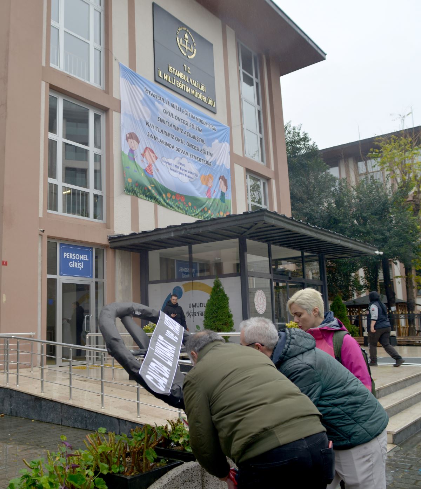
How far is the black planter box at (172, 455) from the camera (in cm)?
340.0
